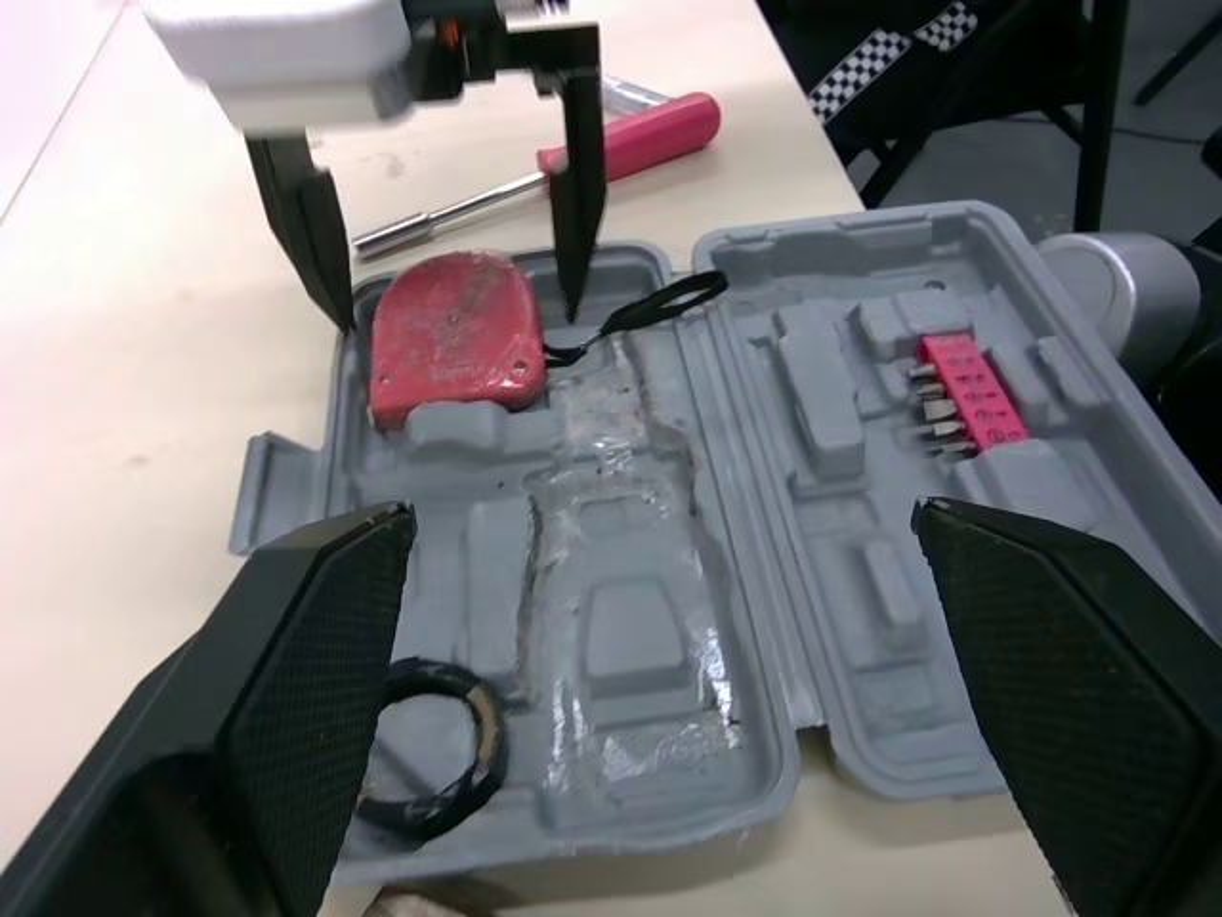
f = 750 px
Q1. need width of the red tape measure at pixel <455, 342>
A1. 0.059 metres

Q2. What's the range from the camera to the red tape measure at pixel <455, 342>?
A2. 0.260 metres

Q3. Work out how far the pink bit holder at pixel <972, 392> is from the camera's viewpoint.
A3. 0.232 metres

